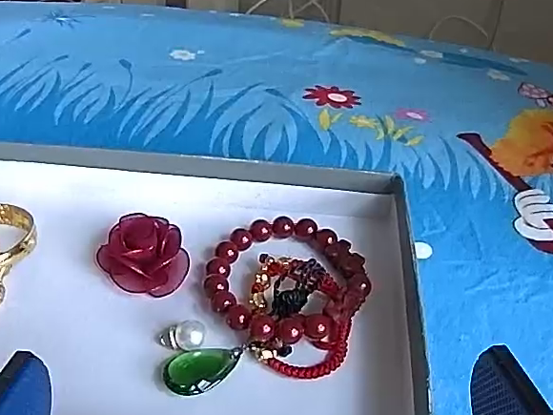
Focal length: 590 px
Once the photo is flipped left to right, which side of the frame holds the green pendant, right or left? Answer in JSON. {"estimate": "right"}
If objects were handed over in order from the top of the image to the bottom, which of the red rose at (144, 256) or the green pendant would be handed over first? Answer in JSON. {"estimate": "the red rose"}
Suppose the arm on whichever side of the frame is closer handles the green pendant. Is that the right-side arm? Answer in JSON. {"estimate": "no"}
